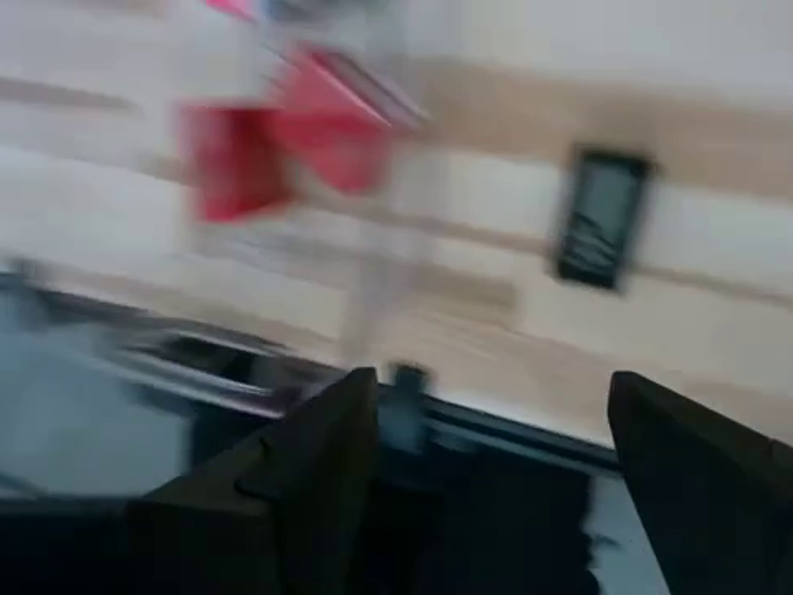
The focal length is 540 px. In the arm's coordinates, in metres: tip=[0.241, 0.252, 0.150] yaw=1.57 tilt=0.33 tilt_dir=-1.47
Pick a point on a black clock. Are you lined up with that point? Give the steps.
Black clock: at (612, 174)
Going straight down, the gripper lands at: (576, 217)
Error right in the image ≈ 0.013 m
Error up in the image ≈ 0.020 m
Image right, in the arm's axes = (cos(yaw), sin(yaw)) = (cos(1.57), sin(1.57)) = (0.001, 1.000)
Image up, in the arm's axes = (-sin(yaw), cos(yaw)) = (-1.000, 0.001)
Move = error right * image right + error up * image up = 0.013 * (0.001, 1.000) + 0.020 * (-1.000, 0.001) = (-0.020, 0.013) m
Target = tip + move = (0.241, 0.252) + (-0.020, 0.013) = (0.221, 0.265) m
Distance to move = sqrt((-0.020)^2 + 0.013^2) = 0.024 m
Lined up (within 0.02 m)? 0.024 >= 0.02, so no
